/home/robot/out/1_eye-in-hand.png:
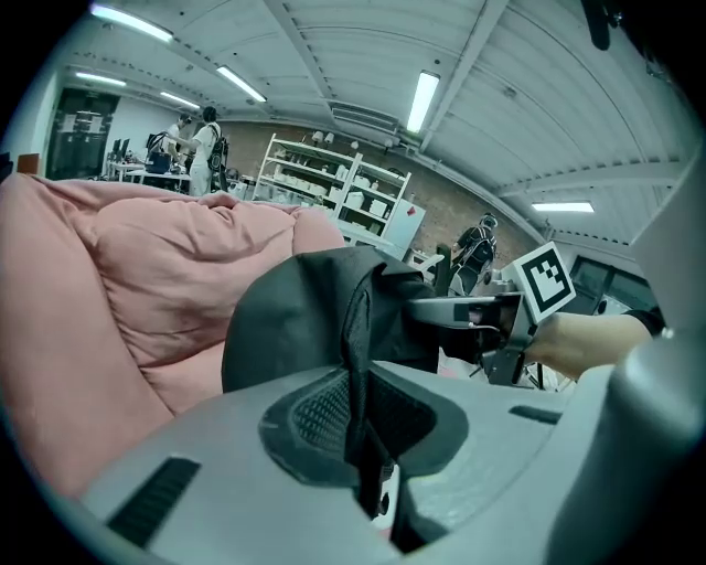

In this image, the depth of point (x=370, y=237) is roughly 1.42 m.
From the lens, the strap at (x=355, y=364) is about 0.10 m away.
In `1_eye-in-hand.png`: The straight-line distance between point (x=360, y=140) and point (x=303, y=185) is 1.59 m.
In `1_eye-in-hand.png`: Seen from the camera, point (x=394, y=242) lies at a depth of 3.20 m.
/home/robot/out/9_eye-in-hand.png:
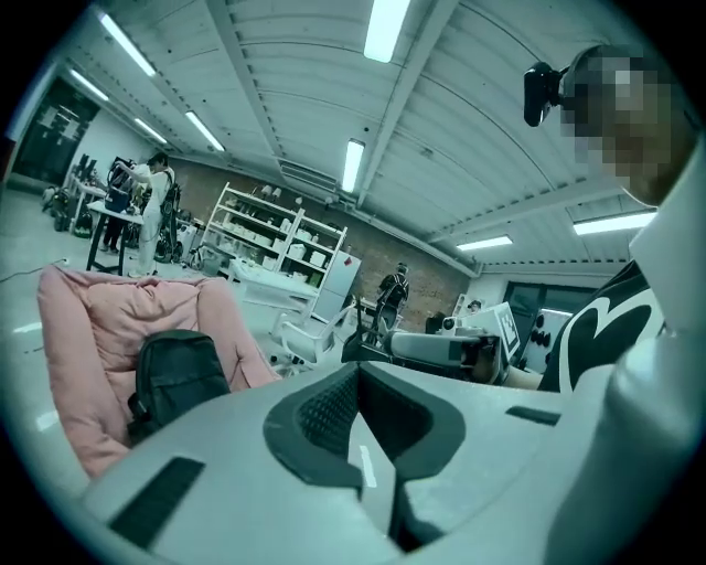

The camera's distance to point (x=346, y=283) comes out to 3.54 m.
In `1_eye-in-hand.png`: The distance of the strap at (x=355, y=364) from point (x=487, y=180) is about 4.51 m.
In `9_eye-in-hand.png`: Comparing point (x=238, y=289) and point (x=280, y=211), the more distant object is point (x=280, y=211).
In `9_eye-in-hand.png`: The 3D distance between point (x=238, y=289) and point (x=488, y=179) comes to 3.03 m.
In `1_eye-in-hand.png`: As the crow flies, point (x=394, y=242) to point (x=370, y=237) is 1.93 m.
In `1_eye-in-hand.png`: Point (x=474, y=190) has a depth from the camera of 2.93 m.
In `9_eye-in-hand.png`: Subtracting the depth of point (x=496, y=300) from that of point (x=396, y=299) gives -1.33 m.
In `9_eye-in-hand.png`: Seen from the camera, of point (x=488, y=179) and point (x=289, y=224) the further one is point (x=289, y=224).
